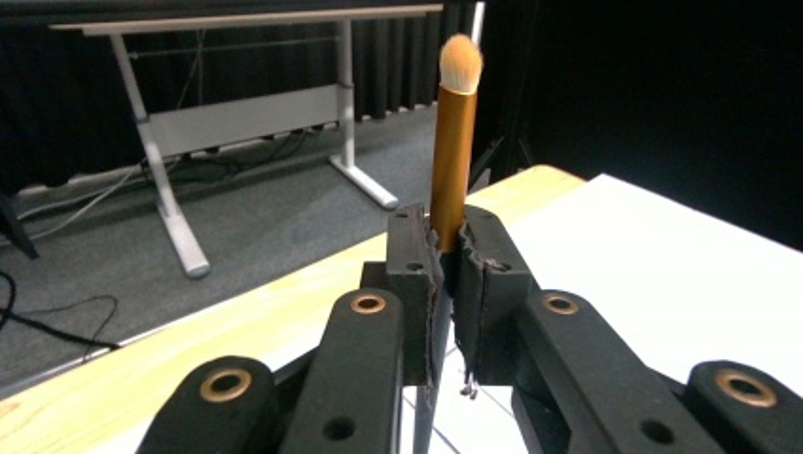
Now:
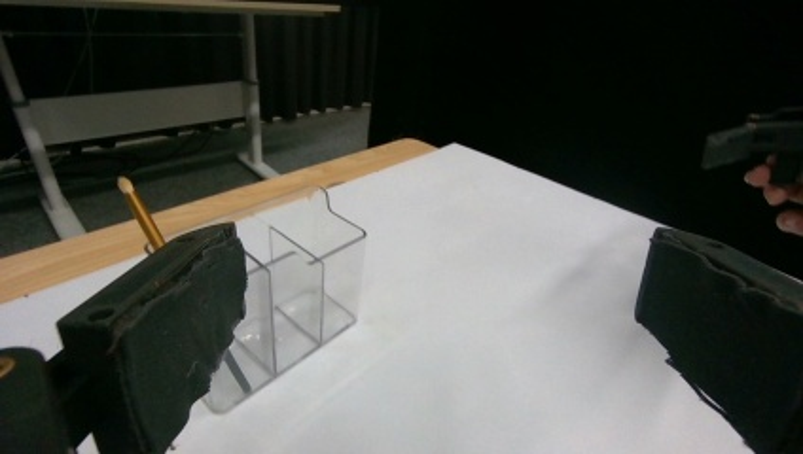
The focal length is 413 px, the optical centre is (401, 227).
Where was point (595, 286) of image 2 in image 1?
out of view
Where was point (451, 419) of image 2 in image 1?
out of view
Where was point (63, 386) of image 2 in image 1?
on the gripper
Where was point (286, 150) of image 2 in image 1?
[377, 151]
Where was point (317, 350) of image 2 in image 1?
out of view
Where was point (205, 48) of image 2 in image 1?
[301, 52]
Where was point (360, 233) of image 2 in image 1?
hidden
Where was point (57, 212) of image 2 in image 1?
[172, 220]
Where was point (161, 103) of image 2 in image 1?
[262, 111]
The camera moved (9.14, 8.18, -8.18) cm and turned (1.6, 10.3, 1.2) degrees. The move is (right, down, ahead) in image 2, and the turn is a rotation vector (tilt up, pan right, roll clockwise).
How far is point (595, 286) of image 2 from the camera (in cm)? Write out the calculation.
Match in image 1: out of view, so can't triangulate
Estimated depth: about 42.5 cm
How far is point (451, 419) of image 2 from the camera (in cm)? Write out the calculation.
Match in image 1: out of view, so can't triangulate
Estimated depth: about 27.7 cm
